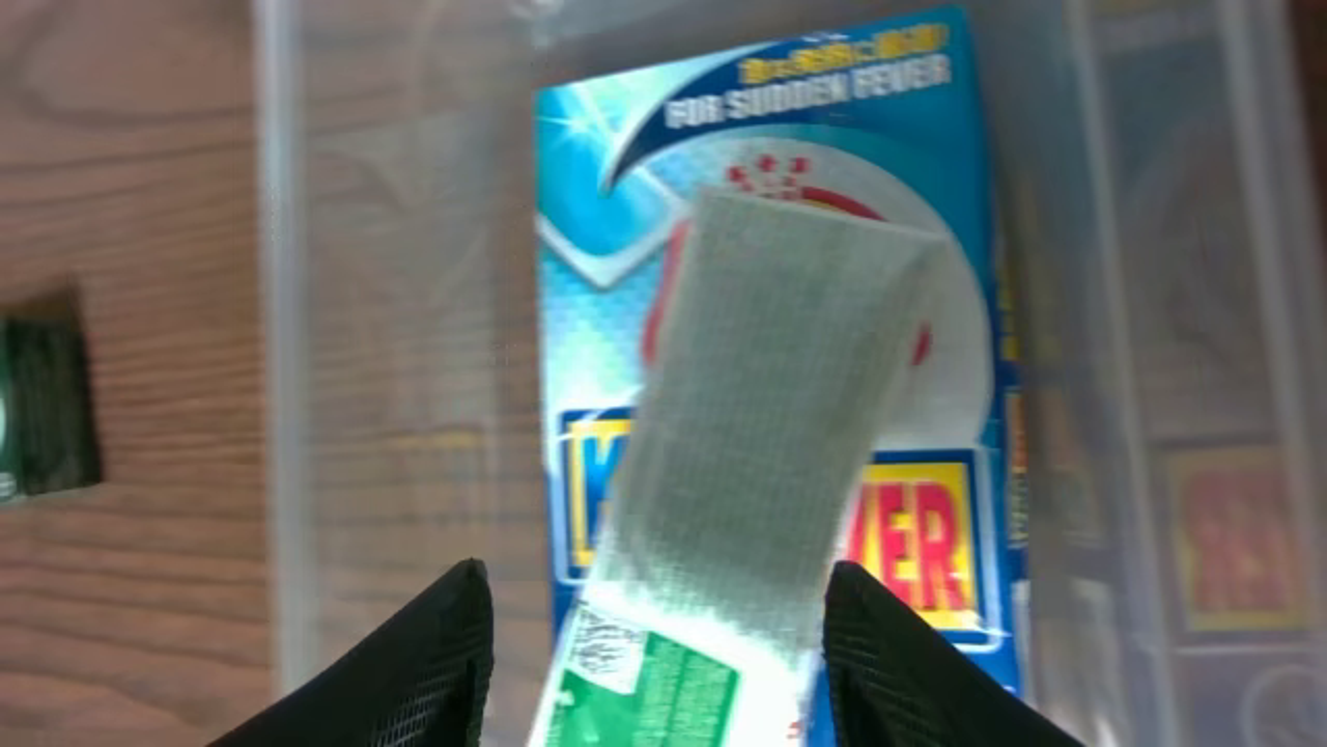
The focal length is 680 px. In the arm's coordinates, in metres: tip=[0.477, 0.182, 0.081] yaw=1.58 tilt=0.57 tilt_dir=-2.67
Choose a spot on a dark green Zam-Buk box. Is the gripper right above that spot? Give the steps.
Dark green Zam-Buk box: at (48, 434)
Going straight down, the gripper lands at: (698, 575)
Offset right in the picture: about -0.237 m
Offset up in the picture: about 0.021 m
Picture right, in the arm's axes = (cos(yaw), sin(yaw)) = (cos(1.58), sin(1.58)) = (-0.009, 1.000)
Picture up, in the arm's axes = (-sin(yaw), cos(yaw)) = (-1.000, -0.009)
Move = offset right * picture right + offset up * picture up = -0.237 * (-0.009, 1.000) + 0.021 * (-1.000, -0.009) = (-0.019, -0.237) m
New position = tip + move = (0.477, 0.182) + (-0.019, -0.237) = (0.458, -0.055) m
Length of the move = sqrt((-0.019)^2 + (-0.237)^2) = 0.238 m
Lined up (within 0.02 m)? 0.238 >= 0.02, so no
